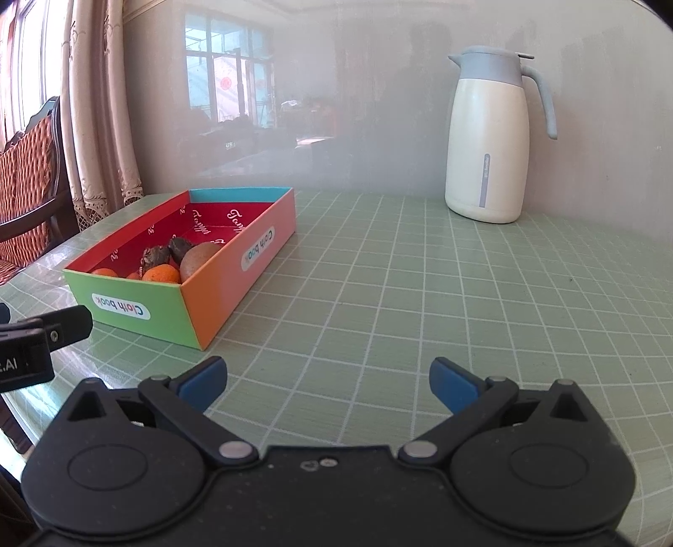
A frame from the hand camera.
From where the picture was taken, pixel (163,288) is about 0.19 meters away.
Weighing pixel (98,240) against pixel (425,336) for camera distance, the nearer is pixel (425,336).
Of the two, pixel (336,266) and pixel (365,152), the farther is pixel (365,152).
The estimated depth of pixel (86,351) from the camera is 0.21 meters.
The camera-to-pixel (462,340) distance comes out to 0.22 meters.
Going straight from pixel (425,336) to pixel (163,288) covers 0.19 meters.
